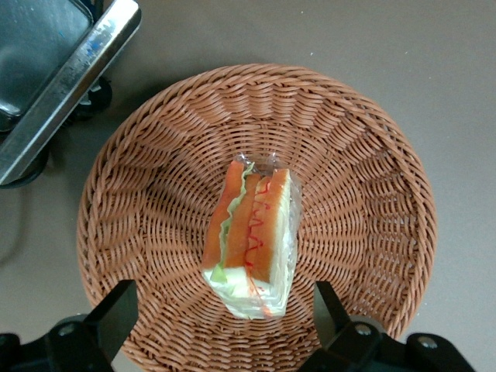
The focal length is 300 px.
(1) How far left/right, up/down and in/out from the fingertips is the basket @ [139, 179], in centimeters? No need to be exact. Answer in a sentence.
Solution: The arm brings its fingertips to the basket @ [139, 179] by translating the gripper 8 centimeters to the left, 4 centimeters up and 11 centimeters forward.
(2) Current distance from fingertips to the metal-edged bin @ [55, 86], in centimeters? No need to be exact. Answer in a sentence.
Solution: The straight-line distance between the gripper tips and the metal-edged bin @ [55, 86] is 17 centimeters.
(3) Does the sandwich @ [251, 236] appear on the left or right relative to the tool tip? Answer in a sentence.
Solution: Horizontally, the sandwich @ [251, 236] is offset from the gripper to the right.
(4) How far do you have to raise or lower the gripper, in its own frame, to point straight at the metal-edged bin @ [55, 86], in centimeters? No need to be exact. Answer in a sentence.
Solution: For the arm to point straight at the metal-edged bin @ [55, 86], its up/down shift in the tool frame is 11 centimeters up.
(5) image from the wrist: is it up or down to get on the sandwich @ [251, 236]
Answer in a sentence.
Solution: In the camera picture, the vertical way to aim at the sandwich @ [251, 236] is up.
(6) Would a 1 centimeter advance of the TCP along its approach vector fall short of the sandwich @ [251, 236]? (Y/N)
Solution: Y.
